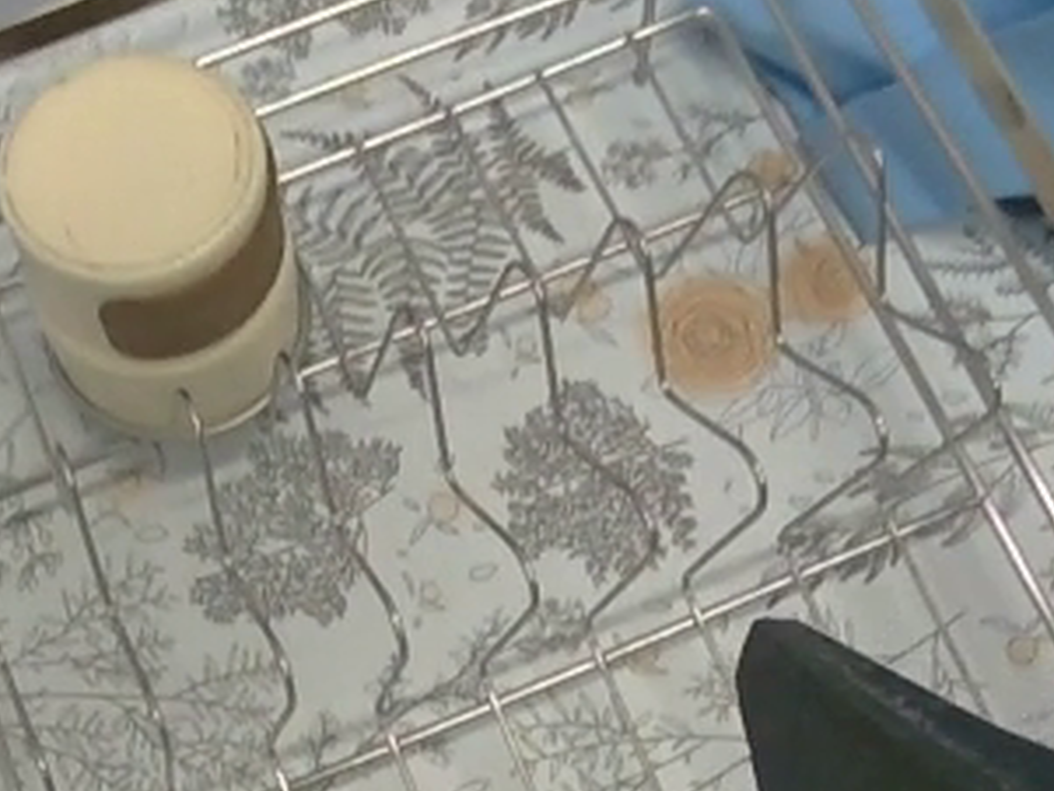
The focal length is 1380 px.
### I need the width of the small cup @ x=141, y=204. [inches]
2.5in

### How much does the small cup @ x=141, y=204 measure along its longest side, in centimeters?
10.3cm

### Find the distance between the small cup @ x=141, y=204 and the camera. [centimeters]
31.9cm

